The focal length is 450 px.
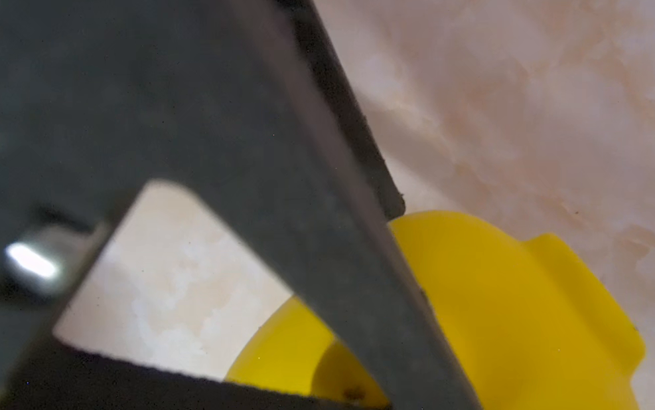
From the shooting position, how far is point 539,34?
18.2 centimetres

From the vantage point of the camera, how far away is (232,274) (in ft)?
0.619

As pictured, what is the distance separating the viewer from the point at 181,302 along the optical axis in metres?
0.190

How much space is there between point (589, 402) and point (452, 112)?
12.4 cm

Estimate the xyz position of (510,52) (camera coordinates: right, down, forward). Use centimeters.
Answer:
(7.6, -5.8, 18.3)

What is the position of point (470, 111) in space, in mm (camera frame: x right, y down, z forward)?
(59, -35, 183)

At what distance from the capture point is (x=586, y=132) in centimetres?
17.6

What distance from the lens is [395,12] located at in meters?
0.190

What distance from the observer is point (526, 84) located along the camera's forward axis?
18.1 cm

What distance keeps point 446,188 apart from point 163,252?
11.9 centimetres

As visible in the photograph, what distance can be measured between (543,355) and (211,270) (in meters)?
0.141

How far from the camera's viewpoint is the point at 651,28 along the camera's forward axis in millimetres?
177

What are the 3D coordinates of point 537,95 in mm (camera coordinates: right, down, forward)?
(87, -42, 180)

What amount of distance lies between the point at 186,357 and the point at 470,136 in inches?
5.70

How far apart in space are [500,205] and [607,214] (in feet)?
0.143

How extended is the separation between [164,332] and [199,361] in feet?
0.059

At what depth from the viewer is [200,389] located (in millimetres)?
63

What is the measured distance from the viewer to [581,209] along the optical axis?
173 mm
